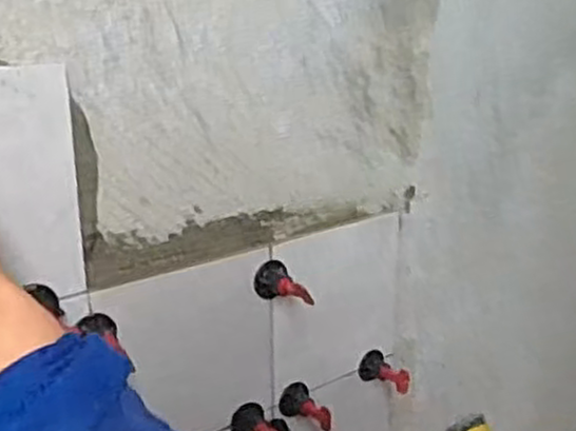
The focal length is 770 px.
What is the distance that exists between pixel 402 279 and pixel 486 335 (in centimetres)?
23.7

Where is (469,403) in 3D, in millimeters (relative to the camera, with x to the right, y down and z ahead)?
(224, 232, 926)

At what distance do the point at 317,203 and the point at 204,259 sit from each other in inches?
4.71

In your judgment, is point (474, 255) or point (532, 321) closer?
point (474, 255)

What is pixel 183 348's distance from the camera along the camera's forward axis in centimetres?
62.4

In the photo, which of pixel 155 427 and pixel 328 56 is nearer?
pixel 155 427

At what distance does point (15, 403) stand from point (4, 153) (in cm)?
20.4

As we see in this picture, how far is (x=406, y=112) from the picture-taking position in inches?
28.04

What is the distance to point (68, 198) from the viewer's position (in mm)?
507

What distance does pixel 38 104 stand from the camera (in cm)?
48.3

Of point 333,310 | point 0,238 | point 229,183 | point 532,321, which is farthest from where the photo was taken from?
point 532,321

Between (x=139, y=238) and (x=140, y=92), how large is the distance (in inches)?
4.09

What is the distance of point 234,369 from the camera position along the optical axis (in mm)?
647

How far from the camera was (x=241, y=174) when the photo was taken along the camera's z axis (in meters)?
0.614

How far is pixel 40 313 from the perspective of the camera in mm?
335

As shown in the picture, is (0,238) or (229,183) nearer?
(0,238)

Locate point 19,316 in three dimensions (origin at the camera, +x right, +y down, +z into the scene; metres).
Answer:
(-0.107, 0.041, 0.327)

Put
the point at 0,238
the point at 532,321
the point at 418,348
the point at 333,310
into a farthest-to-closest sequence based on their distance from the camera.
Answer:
the point at 532,321 > the point at 418,348 > the point at 333,310 > the point at 0,238

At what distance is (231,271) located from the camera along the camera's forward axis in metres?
0.615

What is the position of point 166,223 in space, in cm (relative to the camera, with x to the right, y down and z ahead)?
(-8.7, 0.7, 58.0)

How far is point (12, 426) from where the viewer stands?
0.316 meters

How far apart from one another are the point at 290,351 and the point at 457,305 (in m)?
0.267
